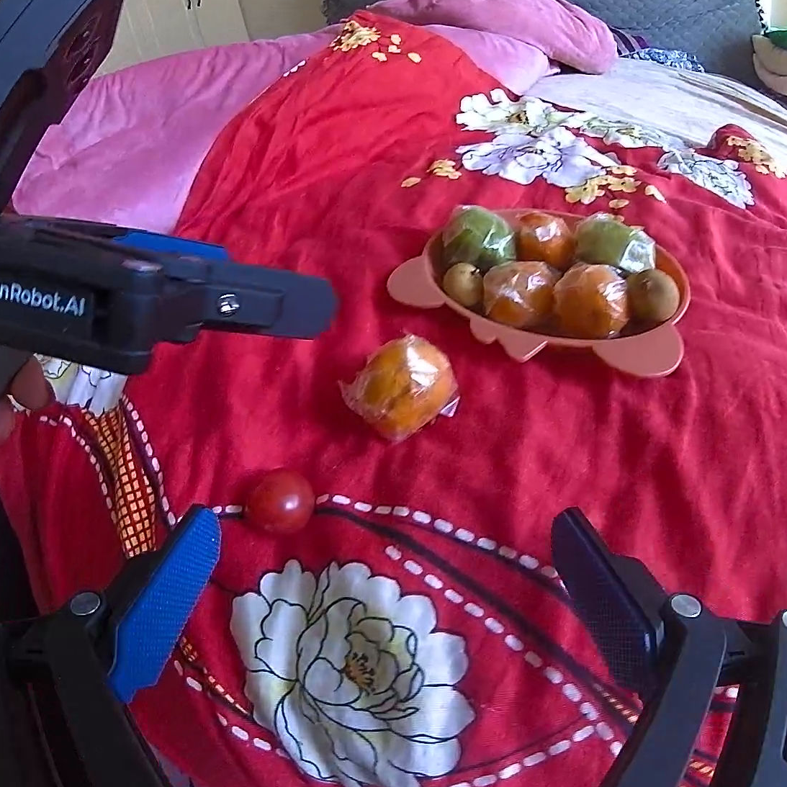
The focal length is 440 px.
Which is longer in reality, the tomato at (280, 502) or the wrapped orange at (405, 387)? wrapped orange
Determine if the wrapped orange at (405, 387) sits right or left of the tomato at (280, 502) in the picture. right
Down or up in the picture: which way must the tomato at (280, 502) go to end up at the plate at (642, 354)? up
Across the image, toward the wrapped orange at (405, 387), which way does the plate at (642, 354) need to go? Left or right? left
